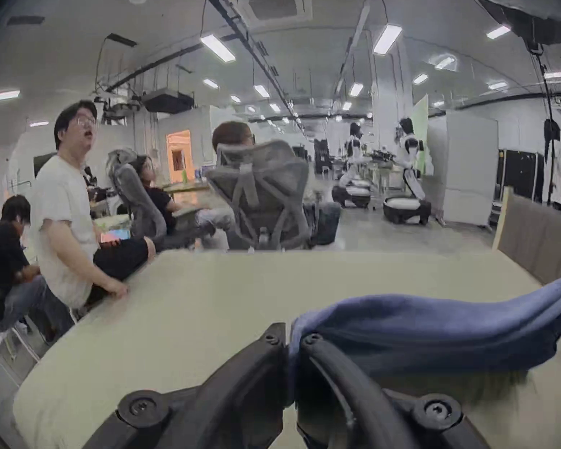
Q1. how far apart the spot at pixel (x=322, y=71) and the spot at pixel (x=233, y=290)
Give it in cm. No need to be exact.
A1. 799

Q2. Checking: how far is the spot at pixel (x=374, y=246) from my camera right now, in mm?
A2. 2017

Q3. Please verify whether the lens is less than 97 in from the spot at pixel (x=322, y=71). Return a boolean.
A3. false

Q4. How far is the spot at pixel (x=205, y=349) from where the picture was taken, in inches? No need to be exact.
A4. 18

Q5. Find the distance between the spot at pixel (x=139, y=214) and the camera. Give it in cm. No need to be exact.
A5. 119

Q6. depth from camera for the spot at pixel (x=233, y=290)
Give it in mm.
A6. 701

